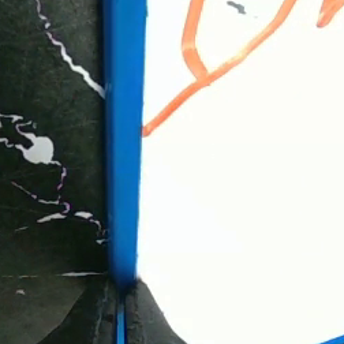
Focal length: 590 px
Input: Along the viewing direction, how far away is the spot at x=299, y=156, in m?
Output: 0.137 meters
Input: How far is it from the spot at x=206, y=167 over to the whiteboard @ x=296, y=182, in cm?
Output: 2.8 centimeters
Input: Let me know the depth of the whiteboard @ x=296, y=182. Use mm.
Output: 144 millimeters
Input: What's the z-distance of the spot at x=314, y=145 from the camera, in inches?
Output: 5.4 inches
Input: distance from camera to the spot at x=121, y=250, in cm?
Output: 13.3 centimeters
